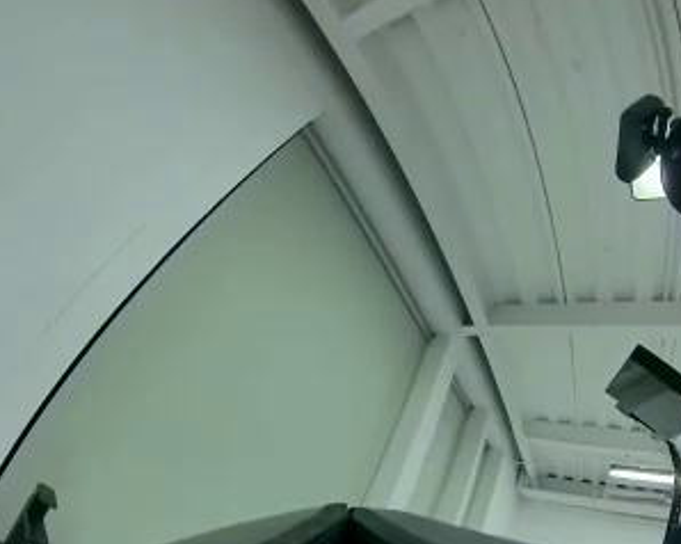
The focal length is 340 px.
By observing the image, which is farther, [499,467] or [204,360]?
[499,467]

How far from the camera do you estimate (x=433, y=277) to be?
1.861m

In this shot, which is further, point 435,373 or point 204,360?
point 435,373

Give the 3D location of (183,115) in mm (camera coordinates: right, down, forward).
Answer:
(-438, -459, 933)

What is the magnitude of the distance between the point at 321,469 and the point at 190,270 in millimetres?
970

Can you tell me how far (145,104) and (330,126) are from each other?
2.646 ft

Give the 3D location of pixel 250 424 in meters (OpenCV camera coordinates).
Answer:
(-0.316, 0.517, 1.092)

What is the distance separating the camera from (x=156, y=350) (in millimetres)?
902

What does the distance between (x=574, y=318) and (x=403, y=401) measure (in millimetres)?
1108

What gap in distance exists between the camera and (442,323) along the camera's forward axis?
2.065 meters

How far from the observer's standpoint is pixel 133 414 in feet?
2.658

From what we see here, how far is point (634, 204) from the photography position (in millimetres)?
1319

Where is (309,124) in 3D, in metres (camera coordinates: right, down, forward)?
(-0.131, -0.640, 1.487)

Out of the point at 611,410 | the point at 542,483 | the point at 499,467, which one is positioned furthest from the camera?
the point at 542,483

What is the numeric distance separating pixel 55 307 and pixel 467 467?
8.617 feet

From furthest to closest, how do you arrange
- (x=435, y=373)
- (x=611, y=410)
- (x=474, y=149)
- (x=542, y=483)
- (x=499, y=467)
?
(x=542, y=483), (x=499, y=467), (x=611, y=410), (x=435, y=373), (x=474, y=149)

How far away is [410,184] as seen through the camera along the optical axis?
1630 millimetres

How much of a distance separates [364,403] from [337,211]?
92.1cm

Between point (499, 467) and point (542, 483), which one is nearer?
point (499, 467)

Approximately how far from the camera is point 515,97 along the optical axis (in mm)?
1312

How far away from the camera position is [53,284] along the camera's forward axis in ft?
2.087

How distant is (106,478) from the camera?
2.326 feet

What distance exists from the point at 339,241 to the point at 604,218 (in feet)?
4.139
